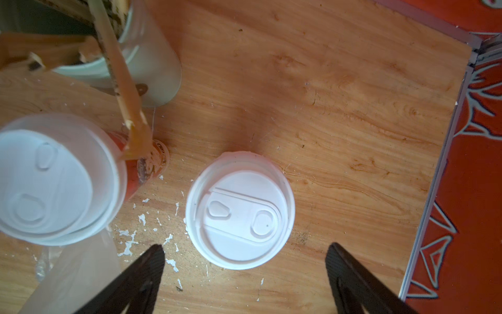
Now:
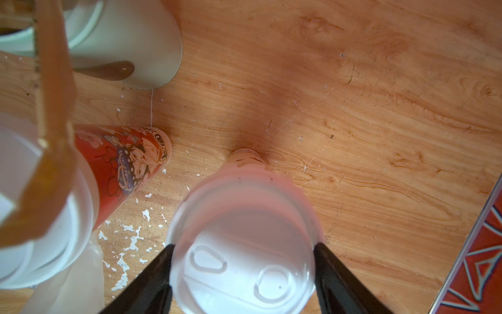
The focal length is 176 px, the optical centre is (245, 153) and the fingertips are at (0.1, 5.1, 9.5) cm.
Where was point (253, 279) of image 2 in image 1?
[249, 222]
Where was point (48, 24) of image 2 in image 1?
[114, 59]
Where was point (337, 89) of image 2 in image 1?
[305, 109]
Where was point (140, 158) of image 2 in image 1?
[149, 158]
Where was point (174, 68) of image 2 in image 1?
[174, 91]
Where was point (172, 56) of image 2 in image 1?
[173, 81]
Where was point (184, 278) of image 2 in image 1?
[203, 226]
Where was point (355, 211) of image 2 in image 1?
[326, 209]
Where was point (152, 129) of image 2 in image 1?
[154, 139]
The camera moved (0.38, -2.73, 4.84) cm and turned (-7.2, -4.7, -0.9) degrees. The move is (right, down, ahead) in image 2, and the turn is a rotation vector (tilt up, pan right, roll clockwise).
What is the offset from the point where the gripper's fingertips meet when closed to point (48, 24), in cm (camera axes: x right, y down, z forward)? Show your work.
In image 1: (114, 59)
Lens distortion: small
Corrected for the turn = (114, 59) rotated by (7.2, 4.7, 0.9) degrees = (128, 33)
Parallax in x = 128 − 48 = 80 px
Pixels from centre = 128 − 245 = -117 px
Depth = (focal length × move right − pixels from centre × move ahead) / parallax = (176 × 0.38 − (-117) × 4.84) / 80 = (66.88 − (-566.28)) / 80 = 633.16 / 80 = 7.9 cm
Right of the camera ≈ -8.9 cm
Down from the camera ≈ -5.4 cm
From the fingertips = (right, down, depth) − fingertips = (-8.9, -5.4, 7.9) − (0.1, 5.1, 9.5) = (-9.0, -10.5, -1.6) cm
Between the fingers? no
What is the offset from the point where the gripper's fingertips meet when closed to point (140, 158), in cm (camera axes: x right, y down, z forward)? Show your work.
In image 1: (149, 158)
Lens distortion: small
Corrected for the turn = (149, 158) rotated by (7.2, 4.7, 0.9) degrees = (167, 135)
Parallax in x = 167 − 140 = 27 px
Pixels from centre = 167 − 245 = -78 px
Depth = (focal length × move right − pixels from centre × move ahead) / parallax = (176 × 0.38 − (-78) × 4.84) / 27 = (66.88 − (-377.52)) / 27 = 444.4 / 27 = 16.5 cm
Right of the camera = (x − centre x) × depth / focal length = (140 − 245) × 16.5 / 176 = -9.8 cm
Down from the camera = (y − centre y) × depth / focal length = (158 − 153) × 16.5 / 176 = 0.5 cm
From the fingertips = (right, down, depth) − fingertips = (-9.8, 0.5, 16.5) − (0.1, 5.1, 9.5) = (-9.9, -4.6, 7.0) cm
Between the fingers? no
